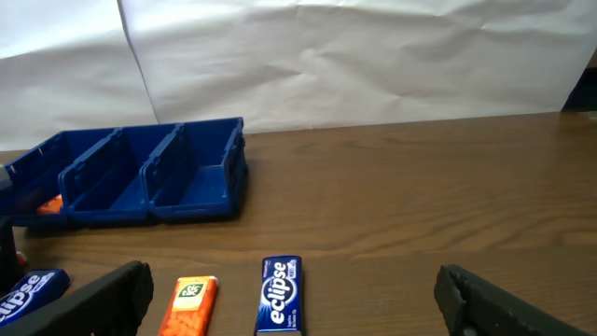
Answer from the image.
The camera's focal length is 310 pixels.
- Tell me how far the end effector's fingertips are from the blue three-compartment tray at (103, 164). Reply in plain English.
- The gap is 41.7 cm.
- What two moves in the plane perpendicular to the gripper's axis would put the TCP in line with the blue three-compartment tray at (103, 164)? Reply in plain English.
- Shift 27.2 cm to the left and 11.6 cm down.
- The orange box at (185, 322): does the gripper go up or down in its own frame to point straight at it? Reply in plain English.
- For pointing at the orange box at (185, 322), the required vertical shift in the tool frame is down.
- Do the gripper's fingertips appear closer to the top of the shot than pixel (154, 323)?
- Yes.
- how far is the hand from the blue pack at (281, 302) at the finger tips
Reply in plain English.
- About 17.9 cm.
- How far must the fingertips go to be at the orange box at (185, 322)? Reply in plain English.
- 20.3 cm.
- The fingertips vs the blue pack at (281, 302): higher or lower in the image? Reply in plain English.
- In the image, the fingertips appear higher than the blue pack at (281, 302).
